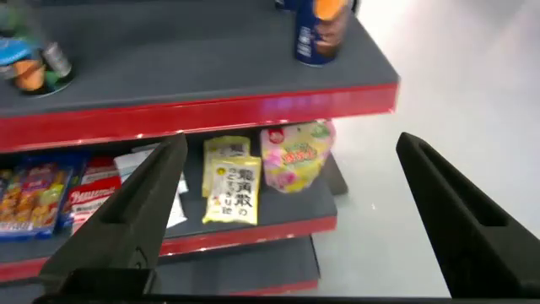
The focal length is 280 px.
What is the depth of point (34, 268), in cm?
63.6
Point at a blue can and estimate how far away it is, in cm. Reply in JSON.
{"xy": [321, 13], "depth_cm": 32.9}
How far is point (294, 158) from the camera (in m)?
0.686
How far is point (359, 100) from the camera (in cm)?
37.8
